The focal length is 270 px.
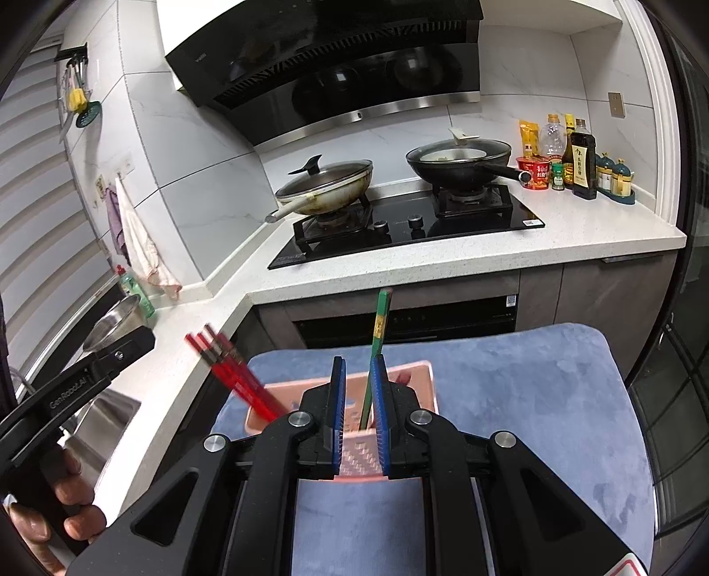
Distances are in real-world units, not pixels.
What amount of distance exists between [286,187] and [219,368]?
72.2 centimetres

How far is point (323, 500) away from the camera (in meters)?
0.283

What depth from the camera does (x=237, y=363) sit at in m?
0.262

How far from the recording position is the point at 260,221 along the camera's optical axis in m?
1.018

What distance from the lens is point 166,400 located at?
418mm

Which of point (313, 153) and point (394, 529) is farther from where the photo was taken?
point (313, 153)

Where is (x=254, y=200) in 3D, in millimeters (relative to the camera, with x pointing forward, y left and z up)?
(984, 404, 388)

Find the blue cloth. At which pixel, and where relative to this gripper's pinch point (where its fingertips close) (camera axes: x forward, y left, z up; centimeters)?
(531, 398), offset (17.9, -24.3, -10.3)

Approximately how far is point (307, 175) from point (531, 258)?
0.680 m

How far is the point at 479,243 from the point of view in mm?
568

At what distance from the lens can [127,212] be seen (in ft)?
1.855

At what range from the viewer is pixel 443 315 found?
2.144ft

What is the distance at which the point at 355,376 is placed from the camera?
10.52 inches

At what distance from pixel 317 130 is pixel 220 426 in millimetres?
987

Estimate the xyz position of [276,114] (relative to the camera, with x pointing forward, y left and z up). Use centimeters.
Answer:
(80.2, 29.0, 66.4)

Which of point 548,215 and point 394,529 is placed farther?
point 548,215

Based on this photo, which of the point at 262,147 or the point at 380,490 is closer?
the point at 380,490

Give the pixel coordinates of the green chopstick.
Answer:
[381,317]

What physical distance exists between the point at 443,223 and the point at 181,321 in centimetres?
78.1
